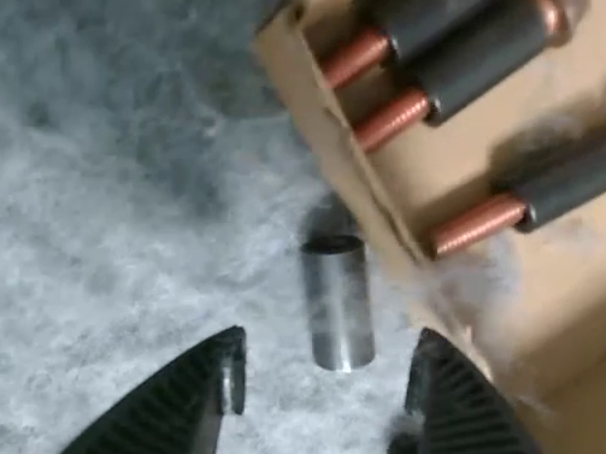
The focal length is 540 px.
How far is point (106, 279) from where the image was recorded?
141mm

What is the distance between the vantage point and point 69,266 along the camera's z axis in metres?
0.138

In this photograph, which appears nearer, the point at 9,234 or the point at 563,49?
the point at 9,234

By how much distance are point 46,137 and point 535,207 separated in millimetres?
132

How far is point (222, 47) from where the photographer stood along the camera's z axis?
14.0cm

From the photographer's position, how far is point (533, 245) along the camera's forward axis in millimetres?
177

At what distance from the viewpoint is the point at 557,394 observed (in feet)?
0.620

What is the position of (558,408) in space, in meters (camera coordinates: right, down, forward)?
(0.086, 0.061, 0.184)

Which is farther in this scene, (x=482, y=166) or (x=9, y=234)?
(x=482, y=166)

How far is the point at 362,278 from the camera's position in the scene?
6.11 inches

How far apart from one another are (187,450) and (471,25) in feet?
0.397

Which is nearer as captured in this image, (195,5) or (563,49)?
(195,5)

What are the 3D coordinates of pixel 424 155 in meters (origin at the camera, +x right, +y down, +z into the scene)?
(0.036, -0.021, 0.161)

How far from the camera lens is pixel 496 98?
16.5 centimetres

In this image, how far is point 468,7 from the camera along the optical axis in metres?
0.139

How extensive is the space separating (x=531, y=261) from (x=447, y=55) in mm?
76

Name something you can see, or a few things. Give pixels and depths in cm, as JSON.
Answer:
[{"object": "box wall", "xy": [304, 68], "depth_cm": 10.9}, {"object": "loose grey sleeve", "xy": [336, 302], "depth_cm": 15.1}]
